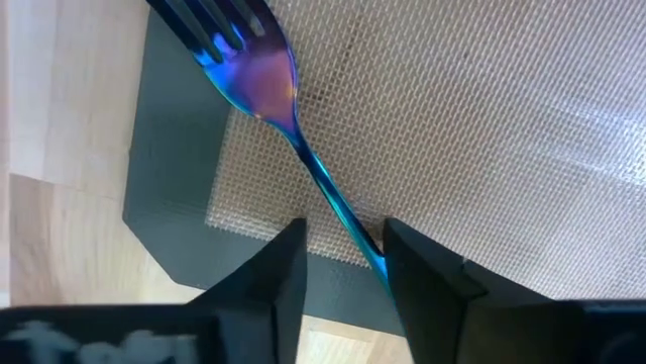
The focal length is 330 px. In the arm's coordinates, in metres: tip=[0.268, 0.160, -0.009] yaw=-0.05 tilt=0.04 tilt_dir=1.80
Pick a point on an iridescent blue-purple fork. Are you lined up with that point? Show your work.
Iridescent blue-purple fork: pixel (269, 75)
Where the gripper would land: (353, 236)
Offset right in the image: about -0.026 m
Offset up in the image: about 0.051 m
Image right, in the arm's axes = (cos(yaw), sin(yaw)) = (cos(-0.05), sin(-0.05)) = (0.999, -0.050)
Image up, in the arm's axes = (-sin(yaw), cos(yaw)) = (0.050, 0.999)
Move = offset right * image right + offset up * image up = -0.026 * (0.999, -0.050) + 0.051 * (0.050, 0.999) = (-0.023, 0.052) m
New position = tip + move = (0.268, 0.160) + (-0.023, 0.052) = (0.245, 0.212) m
Length of the move = sqrt((-0.023)^2 + 0.052^2) = 0.057 m
Lined up (within 0.02 m)? 0.057 >= 0.02, so no
